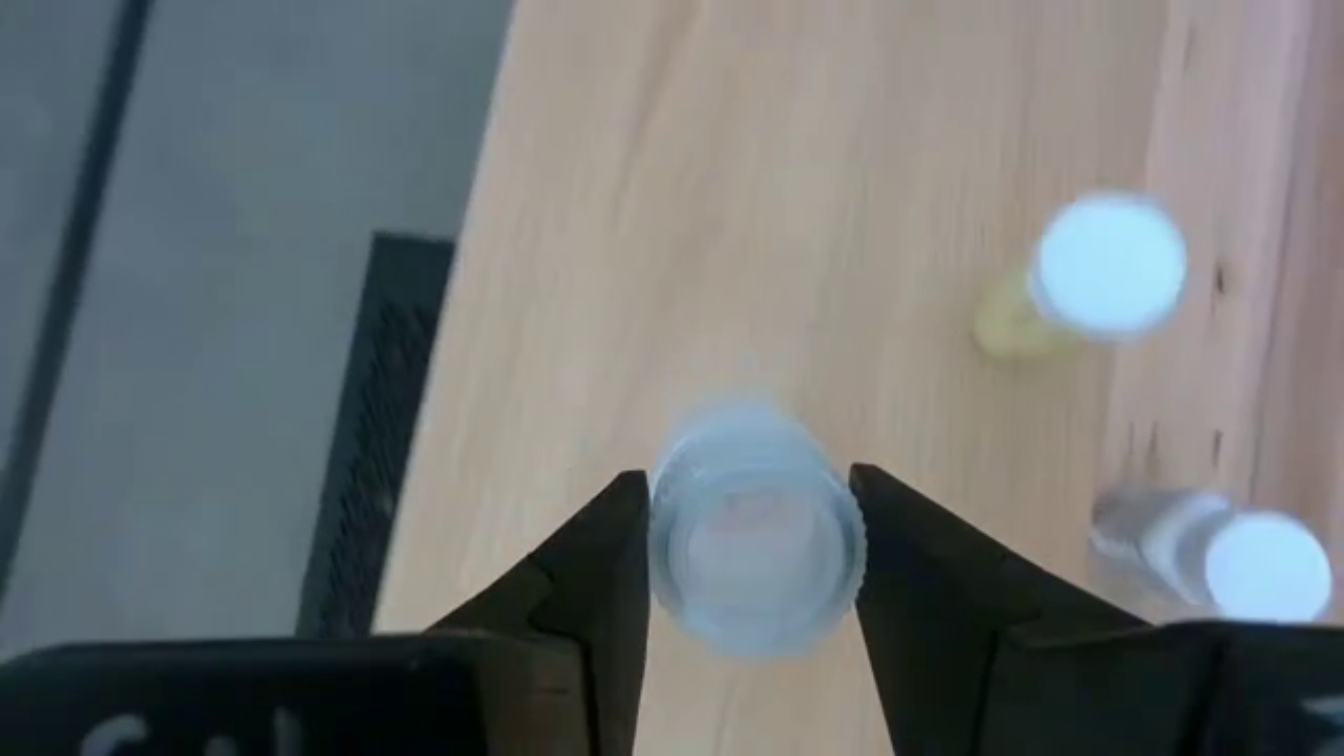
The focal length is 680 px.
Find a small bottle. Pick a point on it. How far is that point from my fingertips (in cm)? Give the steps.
Where the fingertips would meet: at (741, 504), depth ≈ 11.0 cm
Small bottle: at (1099, 284), depth ≈ 12.7 cm
Forward = object depth − fingertip depth = 12.7 − 11.0 = 1.7 cm
Right of the fingertips ≈ 6.9 cm
Down from the fingertips ≈ -3.8 cm
Straight-line distance = √(forward² + right² + down²) = √(1.7² + 6.9² + (-3.8)²) = 8.1 cm
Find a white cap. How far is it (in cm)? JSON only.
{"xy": [1267, 563], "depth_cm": 22.7}
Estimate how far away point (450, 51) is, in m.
1.251
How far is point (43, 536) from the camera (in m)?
1.291
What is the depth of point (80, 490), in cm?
128.5
